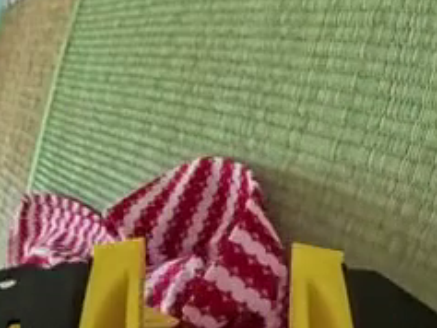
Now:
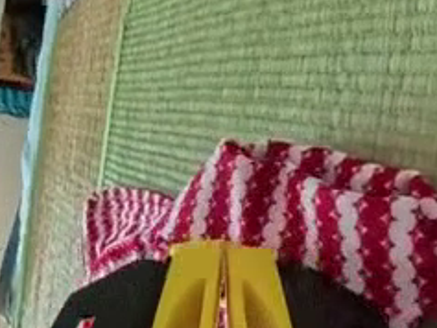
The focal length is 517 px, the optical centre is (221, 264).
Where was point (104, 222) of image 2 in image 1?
[35, 223]
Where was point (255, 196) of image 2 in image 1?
[173, 233]
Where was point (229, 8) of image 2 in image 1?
[166, 54]
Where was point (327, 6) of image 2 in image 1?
[248, 76]
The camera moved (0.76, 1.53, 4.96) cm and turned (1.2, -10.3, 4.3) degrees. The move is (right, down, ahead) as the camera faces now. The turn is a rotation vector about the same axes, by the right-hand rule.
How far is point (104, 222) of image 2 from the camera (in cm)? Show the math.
Same point in image 1: (35, 223)
Lens distortion: too large to triangulate
Depth ≈ 38.1 cm
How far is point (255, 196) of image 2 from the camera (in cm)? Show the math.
Same point in image 1: (173, 233)
Lens distortion: small
With the camera's turn undone = (173, 233) rotated by (-1.2, 10.3, -4.3) degrees = (264, 244)
Disparity in y = 244 - 196 = 48 px
Pixels from centre = 244 - 264 = -20 px
Depth = (focal length × move down - pixels from centre × move ahead) / disparity = (517 × 1.53 - (-20) × 4.96) / 48 = (791.01 - (-99.2)) / 48 = 890.21 / 48 = 18.5 cm
